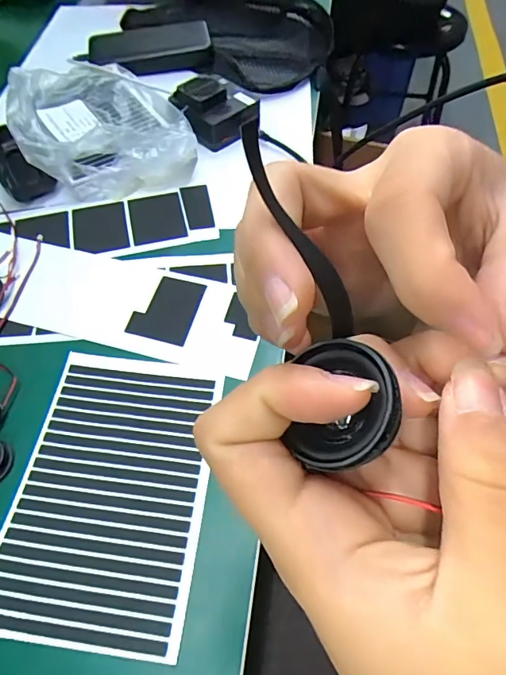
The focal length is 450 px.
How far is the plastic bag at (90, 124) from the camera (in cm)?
47.6
